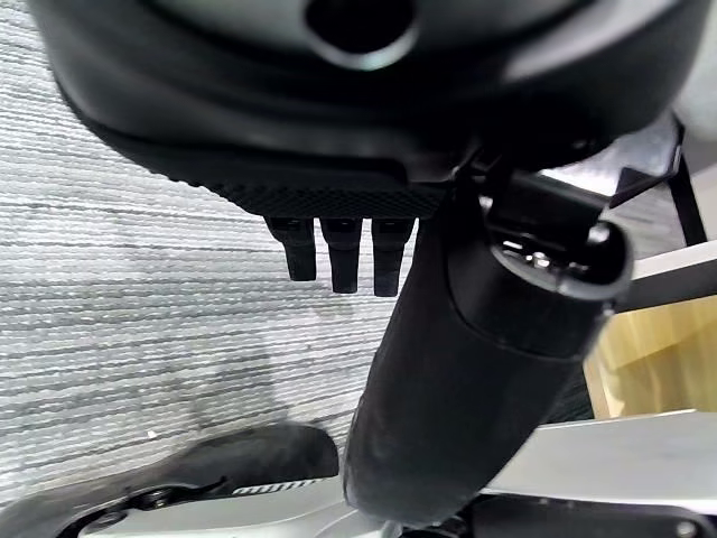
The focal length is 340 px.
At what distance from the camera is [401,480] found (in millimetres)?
87

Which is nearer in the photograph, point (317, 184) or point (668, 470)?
point (317, 184)

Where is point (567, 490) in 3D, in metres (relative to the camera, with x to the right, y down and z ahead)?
(0.071, 0.076, 0.124)

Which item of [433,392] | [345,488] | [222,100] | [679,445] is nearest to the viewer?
[222,100]

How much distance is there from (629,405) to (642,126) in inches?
13.34

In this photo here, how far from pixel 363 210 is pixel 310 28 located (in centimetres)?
3.6

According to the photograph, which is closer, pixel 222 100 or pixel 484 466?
pixel 222 100

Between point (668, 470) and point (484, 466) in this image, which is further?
point (668, 470)

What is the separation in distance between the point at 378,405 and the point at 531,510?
3.11 inches

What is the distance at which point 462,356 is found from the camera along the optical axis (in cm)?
6.5

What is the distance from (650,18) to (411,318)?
55 mm

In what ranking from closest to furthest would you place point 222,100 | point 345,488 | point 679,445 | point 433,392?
point 222,100 < point 433,392 < point 345,488 < point 679,445

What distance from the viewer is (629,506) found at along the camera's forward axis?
107mm

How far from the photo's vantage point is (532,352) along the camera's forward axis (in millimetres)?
60

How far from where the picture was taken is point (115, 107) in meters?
0.050

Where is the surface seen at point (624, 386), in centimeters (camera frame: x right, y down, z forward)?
(22.4, 9.1, 30.0)

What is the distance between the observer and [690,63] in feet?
0.156

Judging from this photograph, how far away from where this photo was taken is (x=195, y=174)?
0.197ft

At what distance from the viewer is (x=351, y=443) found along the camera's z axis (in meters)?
0.095

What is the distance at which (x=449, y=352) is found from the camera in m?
0.065

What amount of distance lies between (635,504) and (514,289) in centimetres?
10.5

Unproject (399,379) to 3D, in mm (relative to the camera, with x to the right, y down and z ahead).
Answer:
(6, 21, 75)

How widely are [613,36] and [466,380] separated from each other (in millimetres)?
57
